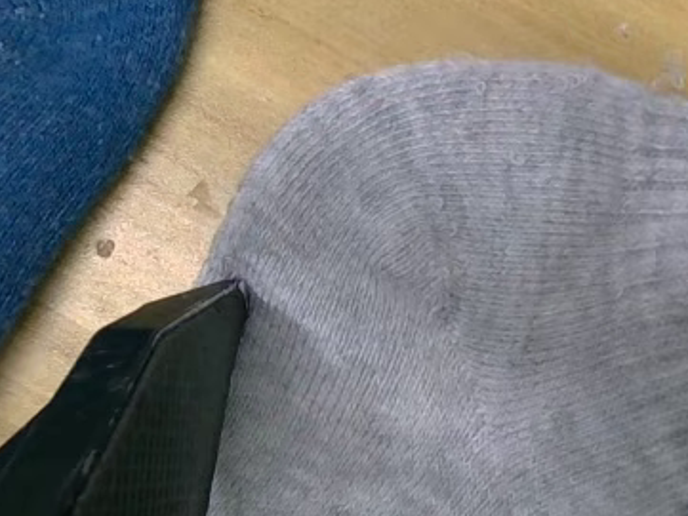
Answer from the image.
(1) What's the distance between the limp grey sock seen at (500, 456) and the spot at (441, 58)?
A) 6 centimeters
B) 12 centimeters
Solution: A)
(2) If you measured straight from the spot at (27, 176) to the spot at (631, 158) with a ruler, what would you get?
A) 9 centimeters
B) 19 centimeters
Solution: A)
(3) 4.6 centimeters — is the spot at (517, 465) closer than that to the camera?
A) Yes
B) No
Solution: B)
(4) Any idea how far the spot at (281, 328) is from the spot at (29, 254)?
A) 2 centimeters
B) 4 centimeters
Solution: B)
(5) distance from the spot at (517, 465) to the spot at (147, 288)?
A) 6 centimeters
B) 10 centimeters
Solution: A)
